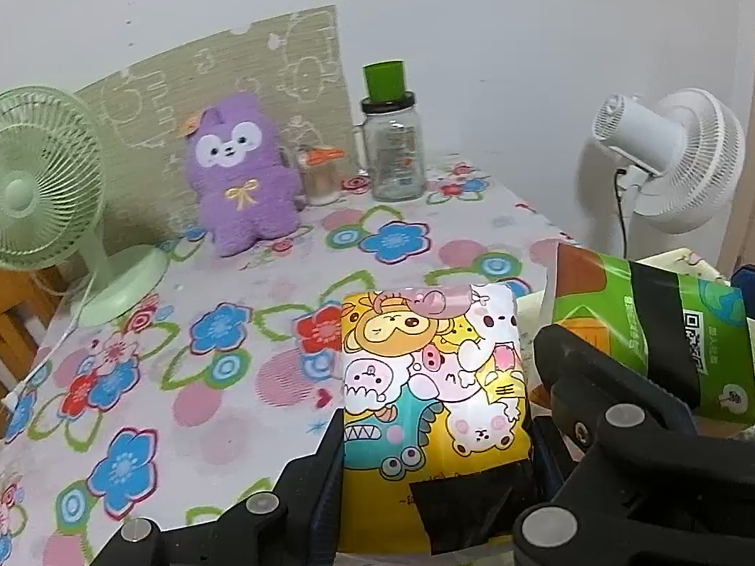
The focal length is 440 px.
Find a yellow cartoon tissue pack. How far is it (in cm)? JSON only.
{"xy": [437, 442], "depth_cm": 10.2}
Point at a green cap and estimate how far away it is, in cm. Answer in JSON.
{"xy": [382, 77], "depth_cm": 49.2}
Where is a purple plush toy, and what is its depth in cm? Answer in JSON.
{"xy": [240, 179], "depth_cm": 50.3}
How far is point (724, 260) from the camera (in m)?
1.19
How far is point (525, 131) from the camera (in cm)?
76.4
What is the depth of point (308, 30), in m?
0.53
